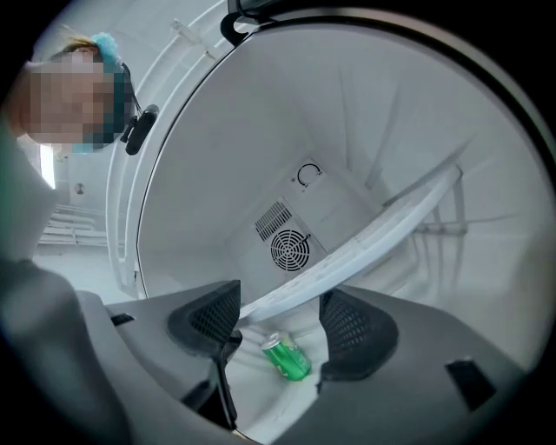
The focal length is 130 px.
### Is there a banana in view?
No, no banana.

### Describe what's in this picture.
A gripper reaches into what looks like a small white fridge with a shelf, back-wall vents and a green can at the bottom, while a person with a blurred face is at the upper left.

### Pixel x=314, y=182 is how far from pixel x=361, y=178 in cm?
8.9 cm

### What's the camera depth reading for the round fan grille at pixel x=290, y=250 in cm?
24.7 cm

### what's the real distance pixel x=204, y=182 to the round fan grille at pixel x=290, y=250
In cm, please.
19.0 cm

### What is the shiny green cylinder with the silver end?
A drink can.

